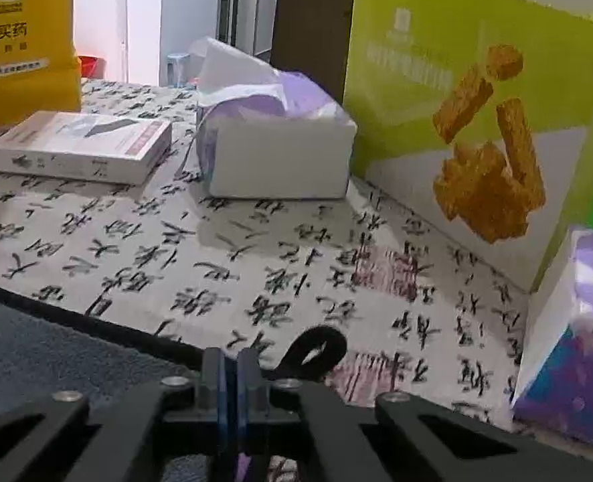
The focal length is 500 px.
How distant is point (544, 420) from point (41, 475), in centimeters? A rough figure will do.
around 21 centimeters
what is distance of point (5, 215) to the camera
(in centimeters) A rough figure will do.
around 29 centimeters
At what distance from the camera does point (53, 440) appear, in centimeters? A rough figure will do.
around 7 centimeters
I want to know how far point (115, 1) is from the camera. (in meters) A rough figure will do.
around 2.52 meters
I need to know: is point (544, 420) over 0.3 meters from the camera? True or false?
false
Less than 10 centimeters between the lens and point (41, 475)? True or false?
true
